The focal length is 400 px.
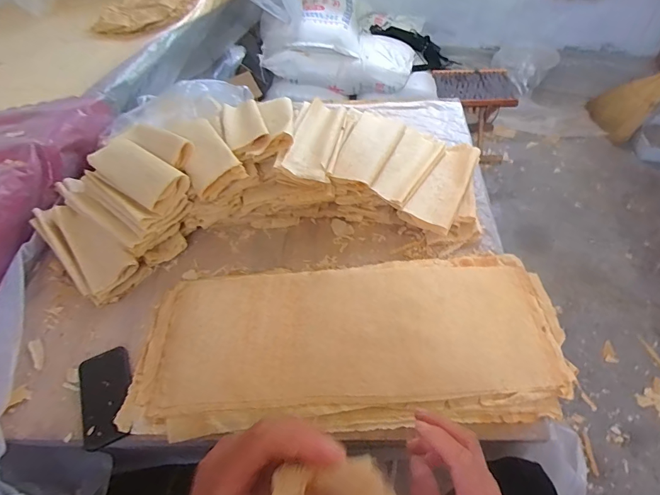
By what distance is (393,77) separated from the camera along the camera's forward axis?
6.344ft

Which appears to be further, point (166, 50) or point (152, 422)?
point (166, 50)

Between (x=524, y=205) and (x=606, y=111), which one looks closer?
(x=524, y=205)

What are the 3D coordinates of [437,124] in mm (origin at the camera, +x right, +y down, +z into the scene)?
(315, -359, 1150)

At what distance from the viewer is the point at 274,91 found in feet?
6.814

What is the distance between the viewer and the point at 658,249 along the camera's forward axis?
1.419m

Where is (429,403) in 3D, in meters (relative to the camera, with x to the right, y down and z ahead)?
(0.161, 0.251, 0.636)

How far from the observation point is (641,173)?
1.675m

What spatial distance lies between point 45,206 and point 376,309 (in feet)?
2.697

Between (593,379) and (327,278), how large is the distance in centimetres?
90.9

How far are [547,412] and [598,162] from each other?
1548 mm

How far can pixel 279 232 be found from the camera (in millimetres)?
945

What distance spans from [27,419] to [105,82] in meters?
0.894

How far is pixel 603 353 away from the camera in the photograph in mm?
1169

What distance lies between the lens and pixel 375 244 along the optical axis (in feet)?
2.914

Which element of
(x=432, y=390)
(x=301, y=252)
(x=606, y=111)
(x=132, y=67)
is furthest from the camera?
(x=606, y=111)

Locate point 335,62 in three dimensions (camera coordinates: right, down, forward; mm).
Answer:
(31, -893, 1946)

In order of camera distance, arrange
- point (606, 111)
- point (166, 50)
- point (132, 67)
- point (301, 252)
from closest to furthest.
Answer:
point (301, 252), point (132, 67), point (166, 50), point (606, 111)

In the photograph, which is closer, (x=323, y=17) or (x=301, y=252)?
(x=301, y=252)

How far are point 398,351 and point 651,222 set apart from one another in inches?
57.34

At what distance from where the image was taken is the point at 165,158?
0.908 metres

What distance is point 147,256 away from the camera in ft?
2.910

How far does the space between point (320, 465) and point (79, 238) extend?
88.7cm
